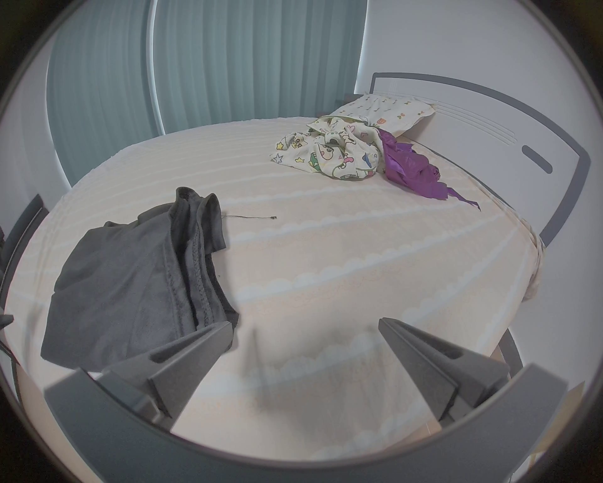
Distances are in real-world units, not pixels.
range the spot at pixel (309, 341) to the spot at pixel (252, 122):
1.14m.
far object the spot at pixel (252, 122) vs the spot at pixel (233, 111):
The spot at pixel (233, 111).
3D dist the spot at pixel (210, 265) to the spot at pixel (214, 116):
1.58m.
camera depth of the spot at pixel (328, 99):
1.26m.
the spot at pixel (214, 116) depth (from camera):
1.09m.
